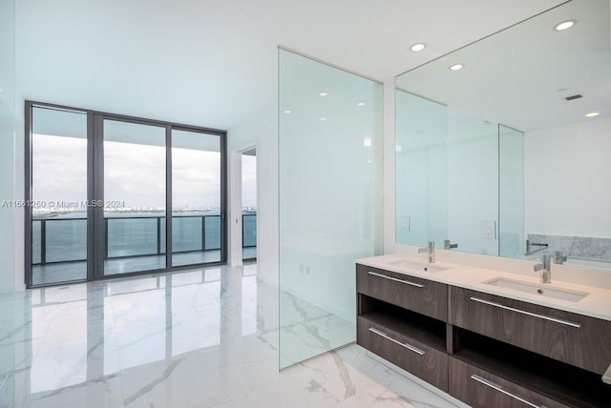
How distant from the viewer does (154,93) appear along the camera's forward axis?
4.18 m

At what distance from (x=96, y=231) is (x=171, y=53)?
11.7 ft

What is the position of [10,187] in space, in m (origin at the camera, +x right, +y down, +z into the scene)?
(-2.78, -0.16, 2.86)

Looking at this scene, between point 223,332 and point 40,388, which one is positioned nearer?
point 40,388

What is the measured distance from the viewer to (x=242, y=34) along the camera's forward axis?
2545 millimetres

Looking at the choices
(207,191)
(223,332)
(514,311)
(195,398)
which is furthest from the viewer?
(207,191)

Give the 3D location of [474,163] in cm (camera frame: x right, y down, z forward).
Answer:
(140, -34, 250)

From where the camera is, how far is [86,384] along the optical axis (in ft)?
7.13

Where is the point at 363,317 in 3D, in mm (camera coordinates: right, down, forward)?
(493, 973, 2580)

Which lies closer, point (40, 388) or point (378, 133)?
point (40, 388)

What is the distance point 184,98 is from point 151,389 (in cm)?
368

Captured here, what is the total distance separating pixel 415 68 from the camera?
283 centimetres

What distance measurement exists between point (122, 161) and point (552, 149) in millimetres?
5989

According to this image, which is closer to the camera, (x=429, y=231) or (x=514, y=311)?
(x=514, y=311)

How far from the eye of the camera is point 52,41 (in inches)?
110

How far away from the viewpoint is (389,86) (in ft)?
10.1

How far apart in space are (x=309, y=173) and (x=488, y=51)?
66.4 inches

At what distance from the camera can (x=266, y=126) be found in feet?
15.9

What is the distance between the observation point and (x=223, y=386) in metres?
2.15

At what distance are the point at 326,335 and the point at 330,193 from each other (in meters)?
1.31

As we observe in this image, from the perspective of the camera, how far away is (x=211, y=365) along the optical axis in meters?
2.43

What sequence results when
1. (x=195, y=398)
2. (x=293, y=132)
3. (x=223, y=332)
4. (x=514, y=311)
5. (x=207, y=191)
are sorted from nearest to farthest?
(x=514, y=311)
(x=195, y=398)
(x=293, y=132)
(x=223, y=332)
(x=207, y=191)

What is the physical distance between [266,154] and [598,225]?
3973 millimetres
